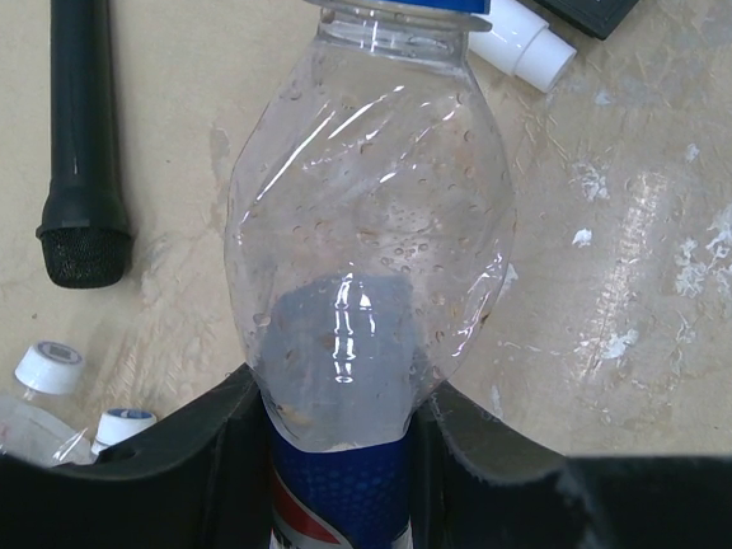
Can you see whether point (229, 395) or point (149, 298) is farther from the camera? point (149, 298)
Could you figure out which of point (501, 301) and point (385, 151) is farther away? point (501, 301)
How far apart, point to point, are point (149, 298) and point (501, 301), in mm? around 215 mm
